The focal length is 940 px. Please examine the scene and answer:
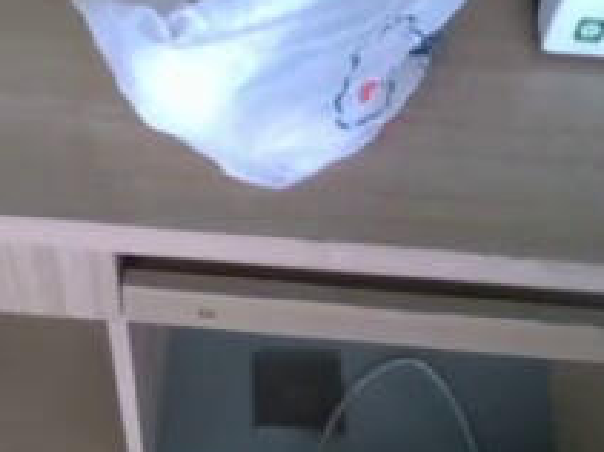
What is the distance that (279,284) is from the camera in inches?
24.05

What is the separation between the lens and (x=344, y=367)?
1.270 m

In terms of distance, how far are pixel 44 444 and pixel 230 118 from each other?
703 mm

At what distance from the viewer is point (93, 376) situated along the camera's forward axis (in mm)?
1110

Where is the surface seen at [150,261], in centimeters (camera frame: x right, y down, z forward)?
(-9.8, 2.4, 60.9)

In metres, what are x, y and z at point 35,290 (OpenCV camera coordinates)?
(-0.174, 0.043, 0.608)

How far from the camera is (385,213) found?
54.0 cm

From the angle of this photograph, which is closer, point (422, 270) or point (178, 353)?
point (422, 270)

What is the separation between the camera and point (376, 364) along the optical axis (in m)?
1.282

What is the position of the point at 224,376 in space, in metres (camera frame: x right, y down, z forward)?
(-0.102, 0.197, 1.241)

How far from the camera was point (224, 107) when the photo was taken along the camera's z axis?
18.66 inches

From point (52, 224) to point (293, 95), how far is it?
148 mm

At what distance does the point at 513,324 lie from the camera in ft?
2.055

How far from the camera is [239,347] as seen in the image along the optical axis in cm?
126.7

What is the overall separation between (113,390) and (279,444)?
9.01 inches

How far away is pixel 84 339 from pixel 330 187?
67.0 centimetres

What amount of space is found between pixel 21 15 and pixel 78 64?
0.058m

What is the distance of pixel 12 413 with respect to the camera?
3.510 feet

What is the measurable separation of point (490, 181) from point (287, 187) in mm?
117

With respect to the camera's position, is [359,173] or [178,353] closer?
[359,173]
